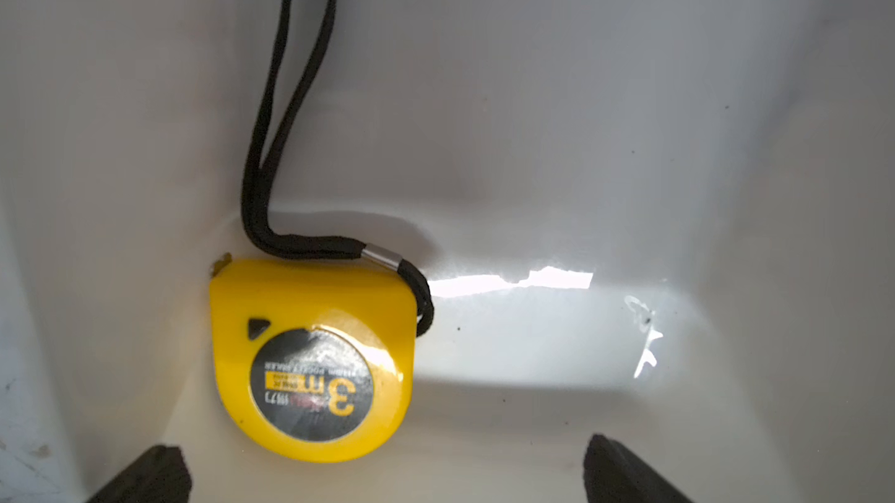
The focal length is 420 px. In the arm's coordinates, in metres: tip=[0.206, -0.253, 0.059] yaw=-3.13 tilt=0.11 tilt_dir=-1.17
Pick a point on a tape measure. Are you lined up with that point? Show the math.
Tape measure: at (316, 327)
Spot straight below the gripper: (390, 392)
Gap right in the picture ≈ -0.020 m
Gap up in the picture ≈ 0.017 m
Picture right, in the arm's axes = (cos(yaw), sin(yaw)) = (cos(-3.13), sin(-3.13)) = (-1.000, -0.012)
Picture up, in the arm's axes = (-sin(yaw), cos(yaw)) = (0.012, -1.000)
Move = gap right × picture right + gap up × picture up = -0.020 × (-1.000, -0.012) + 0.017 × (0.012, -1.000) = (0.020, -0.017) m
Goal = tip + move = (0.206, -0.253) + (0.020, -0.017) = (0.226, -0.270) m
Length of the move = √(0.020² + (-0.017)²) = 0.026 m
Lined up (within 0.02 m)? 0.026 ≥ 0.02, so no
